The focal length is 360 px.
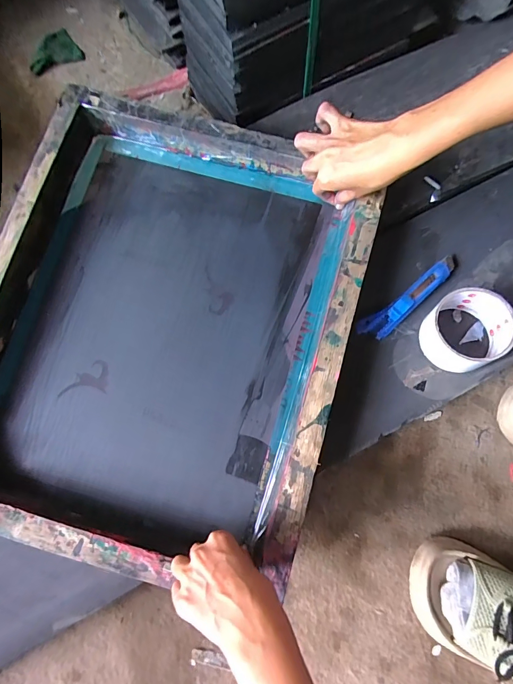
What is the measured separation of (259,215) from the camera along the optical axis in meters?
0.45

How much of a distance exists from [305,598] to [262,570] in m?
0.12

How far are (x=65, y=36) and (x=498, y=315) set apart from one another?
776mm

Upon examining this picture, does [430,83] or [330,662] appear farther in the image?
[430,83]

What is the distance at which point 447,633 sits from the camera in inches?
14.44

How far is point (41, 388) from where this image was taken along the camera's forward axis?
0.42 meters

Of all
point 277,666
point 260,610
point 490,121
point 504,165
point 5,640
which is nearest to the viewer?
point 277,666

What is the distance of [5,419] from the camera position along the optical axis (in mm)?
409

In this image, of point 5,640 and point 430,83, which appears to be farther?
point 430,83

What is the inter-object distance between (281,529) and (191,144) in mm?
458

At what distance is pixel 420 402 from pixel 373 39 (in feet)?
1.60

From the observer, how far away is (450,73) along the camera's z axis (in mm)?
522

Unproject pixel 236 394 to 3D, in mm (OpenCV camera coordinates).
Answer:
(-23, 61, 414)

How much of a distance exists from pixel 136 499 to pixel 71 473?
79 millimetres

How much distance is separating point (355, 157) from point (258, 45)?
194 mm

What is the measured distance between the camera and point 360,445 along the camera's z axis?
399 millimetres

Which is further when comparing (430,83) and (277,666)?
(430,83)

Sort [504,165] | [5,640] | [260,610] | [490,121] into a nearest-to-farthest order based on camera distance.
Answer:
[260,610] < [490,121] < [5,640] < [504,165]

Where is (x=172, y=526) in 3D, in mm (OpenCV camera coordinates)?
(-90, 199, 380)

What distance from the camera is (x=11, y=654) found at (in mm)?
362

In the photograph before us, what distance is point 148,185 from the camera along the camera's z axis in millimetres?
467

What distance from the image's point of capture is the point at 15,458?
0.40 meters

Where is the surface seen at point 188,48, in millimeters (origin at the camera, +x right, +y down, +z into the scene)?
(-96, -413, 530)
